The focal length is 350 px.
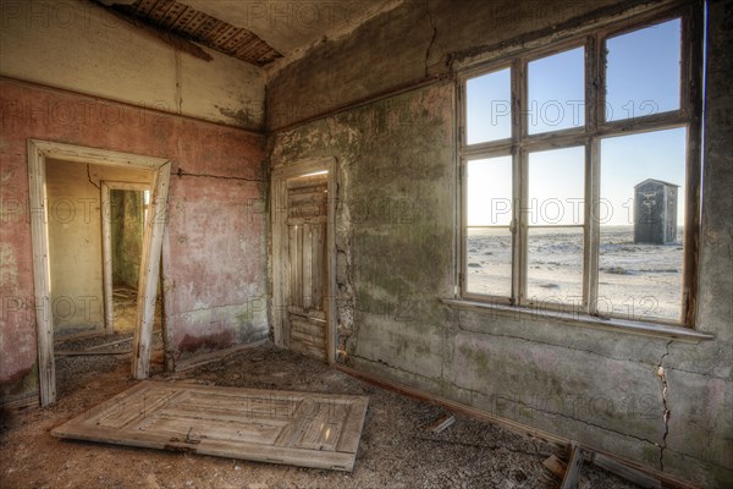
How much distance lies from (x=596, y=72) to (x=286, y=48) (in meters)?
3.54

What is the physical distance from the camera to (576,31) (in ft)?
7.95

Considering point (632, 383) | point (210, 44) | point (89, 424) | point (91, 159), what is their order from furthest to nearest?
point (210, 44) → point (91, 159) → point (89, 424) → point (632, 383)

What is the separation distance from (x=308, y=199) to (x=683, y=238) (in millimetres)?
3528

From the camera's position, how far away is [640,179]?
2.26 meters

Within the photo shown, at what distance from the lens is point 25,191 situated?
3100mm

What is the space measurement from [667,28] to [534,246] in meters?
1.57

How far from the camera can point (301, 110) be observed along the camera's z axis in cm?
437

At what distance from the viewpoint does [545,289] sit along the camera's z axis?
268 centimetres

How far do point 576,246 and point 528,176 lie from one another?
0.64m

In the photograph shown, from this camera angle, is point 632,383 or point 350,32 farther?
point 350,32

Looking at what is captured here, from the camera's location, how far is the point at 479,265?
301cm

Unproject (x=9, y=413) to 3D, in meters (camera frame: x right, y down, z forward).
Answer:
(-3.09, 1.46, 2.99)

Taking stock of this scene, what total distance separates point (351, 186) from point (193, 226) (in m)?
2.02

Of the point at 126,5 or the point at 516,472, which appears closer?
the point at 516,472

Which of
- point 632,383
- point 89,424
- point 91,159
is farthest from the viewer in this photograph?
point 91,159

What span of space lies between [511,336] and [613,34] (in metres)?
2.25

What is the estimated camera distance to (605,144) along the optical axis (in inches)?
94.5

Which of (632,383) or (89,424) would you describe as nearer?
(632,383)

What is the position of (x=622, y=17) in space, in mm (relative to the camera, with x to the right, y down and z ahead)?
(1663, -1472, 2248)

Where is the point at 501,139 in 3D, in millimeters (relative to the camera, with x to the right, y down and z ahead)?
(1108, -857, 2840)

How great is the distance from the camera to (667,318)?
220 centimetres

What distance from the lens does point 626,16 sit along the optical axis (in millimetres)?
2236
